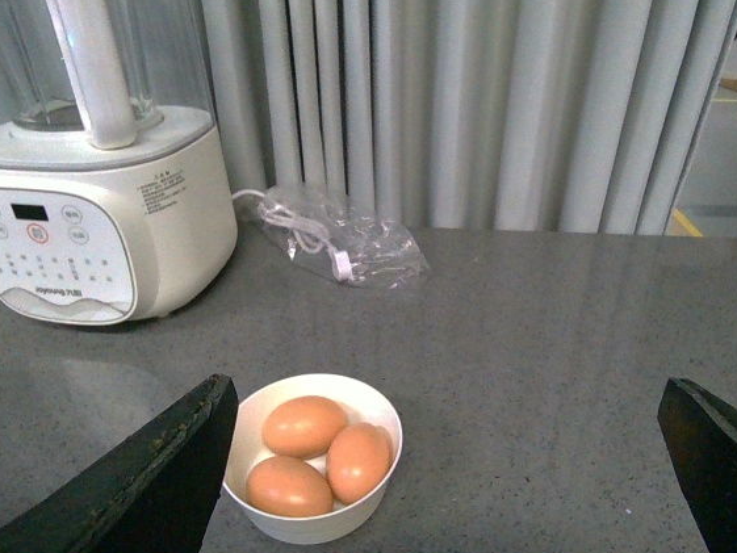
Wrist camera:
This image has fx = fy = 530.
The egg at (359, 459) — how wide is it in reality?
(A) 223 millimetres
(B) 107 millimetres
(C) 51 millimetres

C

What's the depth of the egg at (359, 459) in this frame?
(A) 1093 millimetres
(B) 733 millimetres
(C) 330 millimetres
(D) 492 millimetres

C

